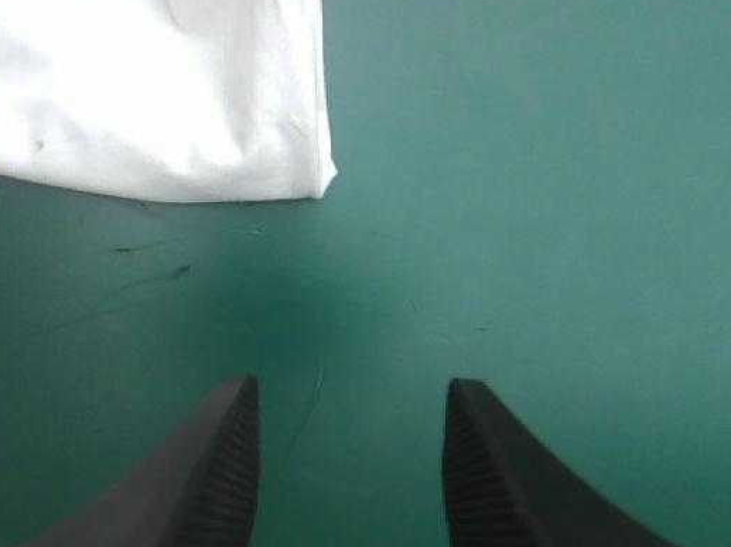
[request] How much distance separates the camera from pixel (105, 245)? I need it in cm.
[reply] About 21.8 centimeters.
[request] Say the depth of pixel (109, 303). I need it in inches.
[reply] About 8.7 inches.
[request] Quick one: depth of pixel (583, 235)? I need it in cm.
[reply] About 24.3 centimeters.
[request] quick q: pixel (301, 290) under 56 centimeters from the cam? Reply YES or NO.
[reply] YES.
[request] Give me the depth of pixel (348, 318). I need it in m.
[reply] About 0.233 meters.
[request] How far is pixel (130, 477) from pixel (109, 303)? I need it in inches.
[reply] About 5.7 inches.
